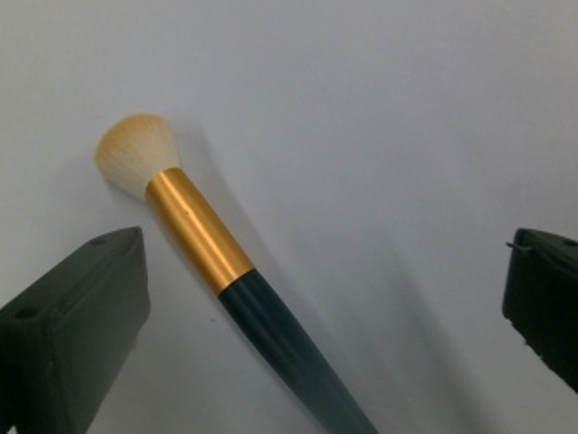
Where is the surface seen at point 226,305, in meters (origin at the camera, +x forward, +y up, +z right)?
(0.135, -0.030, -0.021)

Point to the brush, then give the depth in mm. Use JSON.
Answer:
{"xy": [204, 241], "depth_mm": 136}

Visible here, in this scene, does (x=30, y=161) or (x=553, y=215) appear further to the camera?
(x=30, y=161)

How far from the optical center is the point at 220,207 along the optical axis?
15.7 cm

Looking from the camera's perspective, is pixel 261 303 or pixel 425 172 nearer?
pixel 261 303

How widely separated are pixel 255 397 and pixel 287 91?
11.9 centimetres

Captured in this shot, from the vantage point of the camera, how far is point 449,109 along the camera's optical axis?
16.1cm

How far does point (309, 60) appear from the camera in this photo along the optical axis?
0.170 m

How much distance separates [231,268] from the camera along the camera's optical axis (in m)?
0.134

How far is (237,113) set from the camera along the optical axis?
0.167m

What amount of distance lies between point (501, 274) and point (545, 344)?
2.59 inches

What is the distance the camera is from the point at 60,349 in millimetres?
61

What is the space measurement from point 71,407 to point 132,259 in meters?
0.030

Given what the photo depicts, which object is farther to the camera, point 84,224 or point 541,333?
point 84,224

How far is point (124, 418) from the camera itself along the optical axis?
14.1cm

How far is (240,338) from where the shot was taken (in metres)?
0.145

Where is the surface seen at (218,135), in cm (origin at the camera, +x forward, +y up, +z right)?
(16.5, 3.3, -2.9)

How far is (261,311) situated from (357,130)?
81mm
